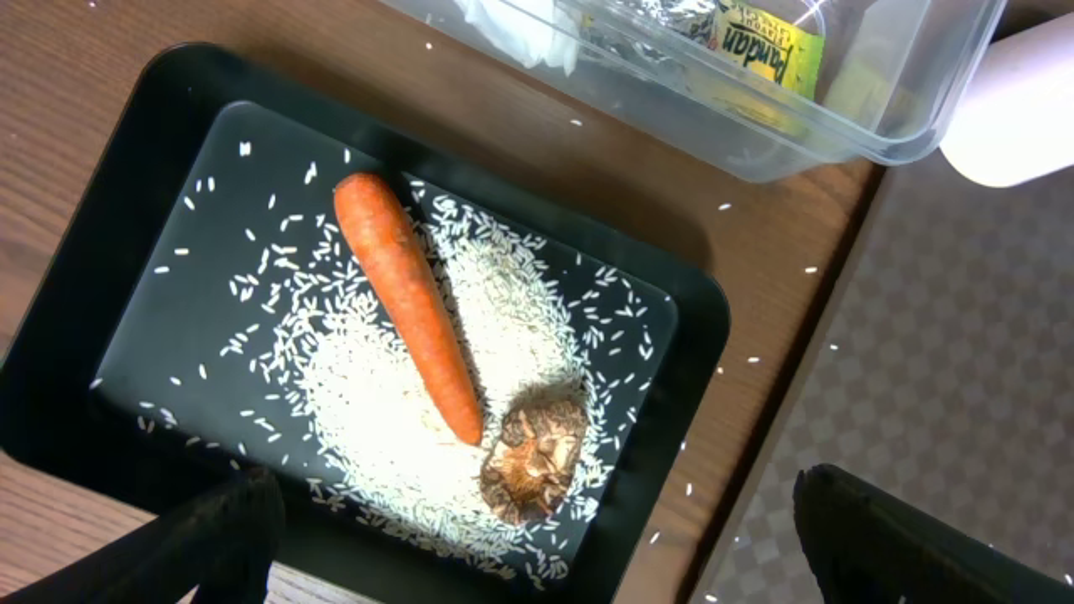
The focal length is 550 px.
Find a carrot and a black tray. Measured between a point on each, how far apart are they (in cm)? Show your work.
Carrot: pixel (371, 215), depth ≈ 23.8 cm
Black tray: pixel (69, 435), depth ≈ 24.1 cm
Offset across the image ≈ 16.8 cm
Depth offset = 24.1 − 23.8 = 0.3 cm
Straight-line distance = √(offset across the image² + depth offset²) = √(16.8² + 0.3²) = 16.8 cm
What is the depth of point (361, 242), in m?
0.24
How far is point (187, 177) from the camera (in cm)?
25.6
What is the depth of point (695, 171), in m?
0.28
